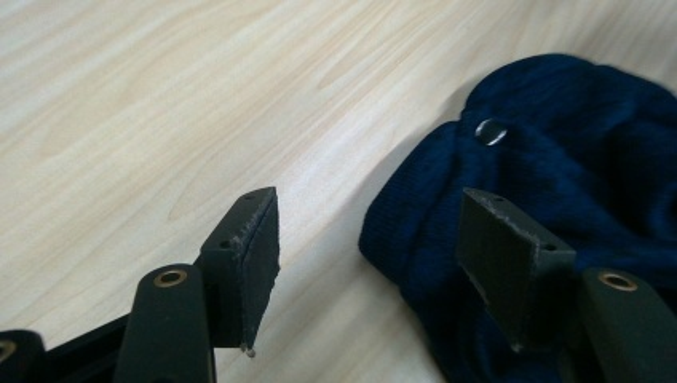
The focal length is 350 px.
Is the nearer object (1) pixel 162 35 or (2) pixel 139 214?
(2) pixel 139 214

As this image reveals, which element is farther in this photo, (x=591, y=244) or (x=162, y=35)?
(x=162, y=35)

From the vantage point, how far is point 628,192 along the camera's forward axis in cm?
13.4

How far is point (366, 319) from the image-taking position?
14.4 centimetres

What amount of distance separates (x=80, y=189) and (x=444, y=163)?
0.17 meters

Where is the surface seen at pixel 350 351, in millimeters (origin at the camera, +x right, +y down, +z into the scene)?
(5, 65, 139)

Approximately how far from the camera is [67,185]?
0.16 metres

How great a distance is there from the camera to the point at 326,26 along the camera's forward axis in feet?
0.67

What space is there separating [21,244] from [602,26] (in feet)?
1.11

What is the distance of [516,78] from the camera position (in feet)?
0.56

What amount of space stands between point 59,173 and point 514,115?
216 millimetres

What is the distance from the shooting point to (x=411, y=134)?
0.587ft

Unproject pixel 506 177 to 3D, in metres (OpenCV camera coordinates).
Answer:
(0.070, -0.005, 0.141)

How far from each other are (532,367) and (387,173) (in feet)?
0.32

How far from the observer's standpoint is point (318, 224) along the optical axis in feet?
0.52

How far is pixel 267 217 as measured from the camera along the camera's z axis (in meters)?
0.09

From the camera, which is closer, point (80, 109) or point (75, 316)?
point (75, 316)

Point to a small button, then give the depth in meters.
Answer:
(489, 133), 0.156 meters
